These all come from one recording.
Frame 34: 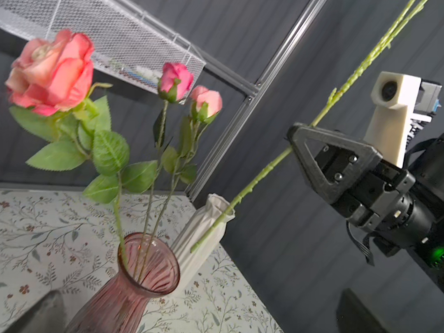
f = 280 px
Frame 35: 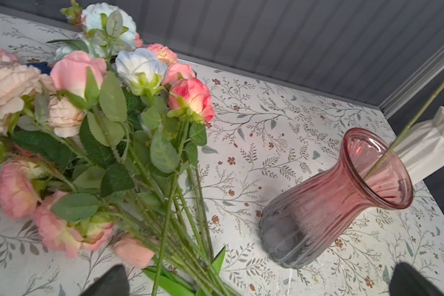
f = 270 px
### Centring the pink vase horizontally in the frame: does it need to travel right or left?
left

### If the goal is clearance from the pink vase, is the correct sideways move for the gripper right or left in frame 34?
right

